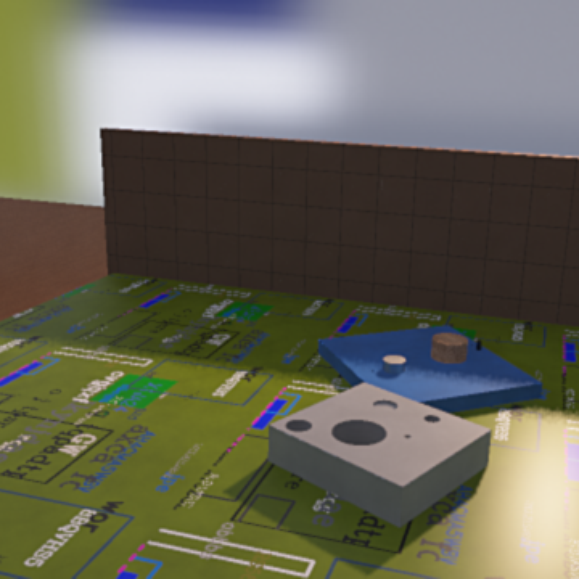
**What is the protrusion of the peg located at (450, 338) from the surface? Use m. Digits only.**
0.025

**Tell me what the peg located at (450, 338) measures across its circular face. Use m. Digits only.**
0.045

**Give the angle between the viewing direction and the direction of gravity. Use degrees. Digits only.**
74

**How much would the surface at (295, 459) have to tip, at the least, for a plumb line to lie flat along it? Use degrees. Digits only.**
0

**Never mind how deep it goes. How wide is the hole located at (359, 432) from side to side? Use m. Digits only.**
0.053

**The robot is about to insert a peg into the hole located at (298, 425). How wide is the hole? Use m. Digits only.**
0.026

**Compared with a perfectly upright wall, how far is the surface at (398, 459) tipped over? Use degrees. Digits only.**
90

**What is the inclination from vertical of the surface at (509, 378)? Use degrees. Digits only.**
90

